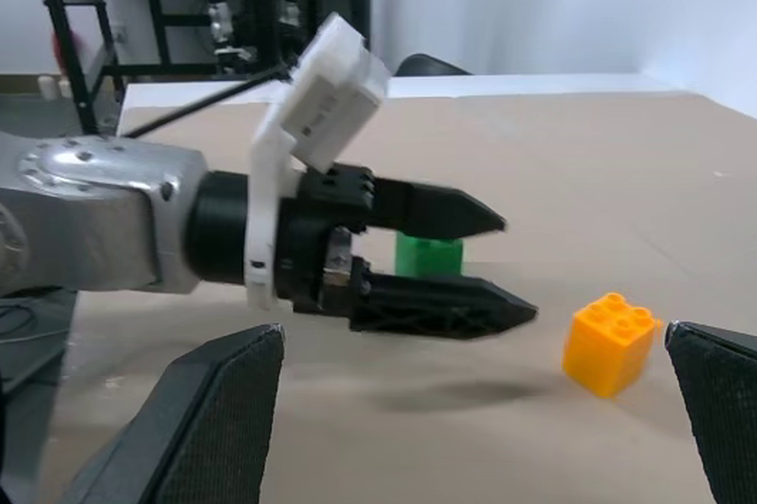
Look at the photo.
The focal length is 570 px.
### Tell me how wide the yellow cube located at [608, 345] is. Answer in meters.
Close to 0.041m.

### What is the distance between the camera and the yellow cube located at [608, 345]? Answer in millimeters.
About 265mm from the camera.

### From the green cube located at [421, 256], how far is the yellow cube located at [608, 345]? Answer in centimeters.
Around 10.7cm, point to point.

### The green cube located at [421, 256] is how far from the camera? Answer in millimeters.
Somewhere near 308mm.

